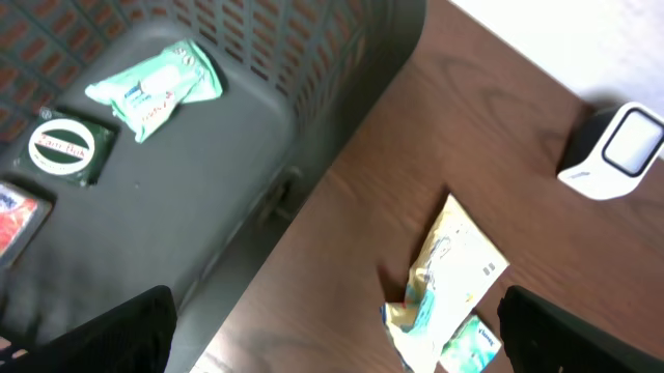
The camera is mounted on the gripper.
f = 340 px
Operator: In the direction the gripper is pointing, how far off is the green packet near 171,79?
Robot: 30.2 centimeters.
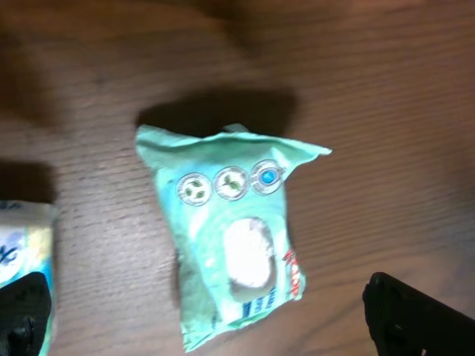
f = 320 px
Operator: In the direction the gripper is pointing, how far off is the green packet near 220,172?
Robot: 4.2 centimeters.
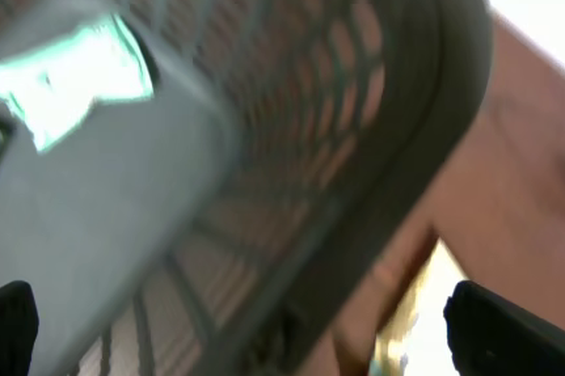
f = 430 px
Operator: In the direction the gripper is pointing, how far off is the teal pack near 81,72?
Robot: 26.5 centimeters.
